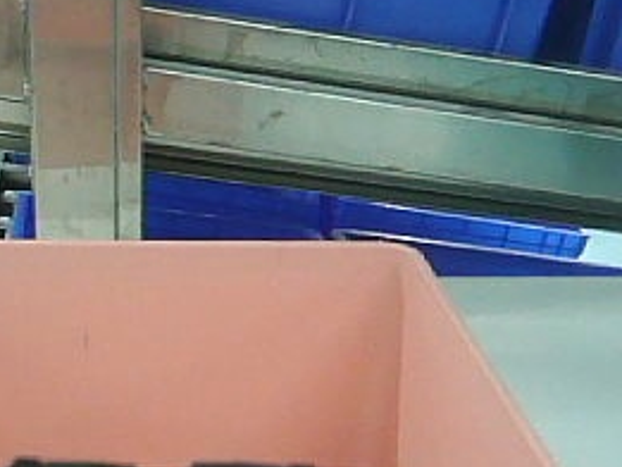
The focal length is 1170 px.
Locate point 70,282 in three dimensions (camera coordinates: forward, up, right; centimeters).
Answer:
(45.3, -1.9, -9.4)

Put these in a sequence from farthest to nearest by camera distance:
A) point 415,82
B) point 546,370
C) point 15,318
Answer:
point 415,82, point 546,370, point 15,318

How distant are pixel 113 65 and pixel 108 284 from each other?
218 mm

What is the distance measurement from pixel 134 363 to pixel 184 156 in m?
0.253

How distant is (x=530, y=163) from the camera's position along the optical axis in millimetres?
733

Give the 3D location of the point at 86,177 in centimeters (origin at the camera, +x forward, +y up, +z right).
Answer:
(65.6, 3.2, -12.6)

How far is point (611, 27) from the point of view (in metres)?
0.787

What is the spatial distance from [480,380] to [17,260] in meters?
0.181

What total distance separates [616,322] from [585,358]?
5.2 cm

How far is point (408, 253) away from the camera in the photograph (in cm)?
47.5

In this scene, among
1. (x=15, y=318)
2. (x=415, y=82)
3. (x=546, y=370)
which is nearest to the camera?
(x=15, y=318)

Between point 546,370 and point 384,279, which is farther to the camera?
point 546,370

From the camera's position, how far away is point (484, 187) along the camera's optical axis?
29.40 inches

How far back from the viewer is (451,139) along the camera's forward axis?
71.8 cm

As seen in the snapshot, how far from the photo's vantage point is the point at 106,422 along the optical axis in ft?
1.557

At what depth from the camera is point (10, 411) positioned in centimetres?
46.6

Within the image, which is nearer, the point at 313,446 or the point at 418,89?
the point at 313,446

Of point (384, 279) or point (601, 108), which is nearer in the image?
point (384, 279)

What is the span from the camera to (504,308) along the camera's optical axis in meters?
0.671

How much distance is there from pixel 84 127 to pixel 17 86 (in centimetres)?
6.3

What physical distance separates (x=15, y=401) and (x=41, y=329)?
0.111 feet

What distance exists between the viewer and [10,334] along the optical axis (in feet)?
1.495

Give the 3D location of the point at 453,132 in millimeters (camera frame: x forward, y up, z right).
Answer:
(716, 59, 83)
